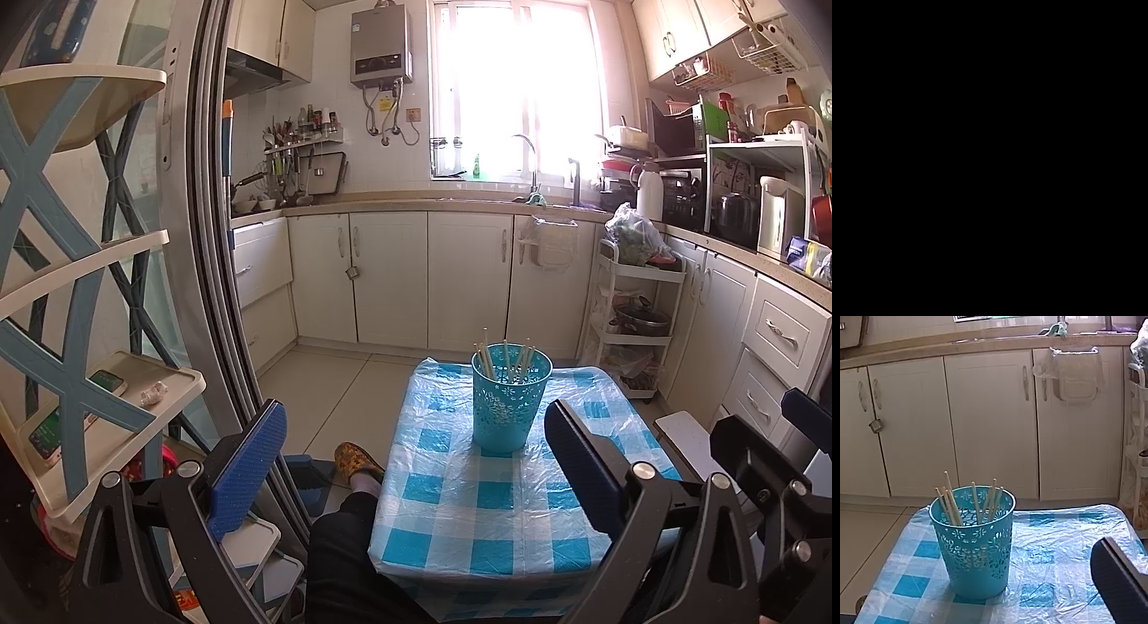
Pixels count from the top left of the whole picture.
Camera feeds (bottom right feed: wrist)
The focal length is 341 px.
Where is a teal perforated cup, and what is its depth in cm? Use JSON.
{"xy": [974, 542], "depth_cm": 47.6}
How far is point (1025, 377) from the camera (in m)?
1.329
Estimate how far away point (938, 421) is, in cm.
150.1
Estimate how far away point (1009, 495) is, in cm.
54.1
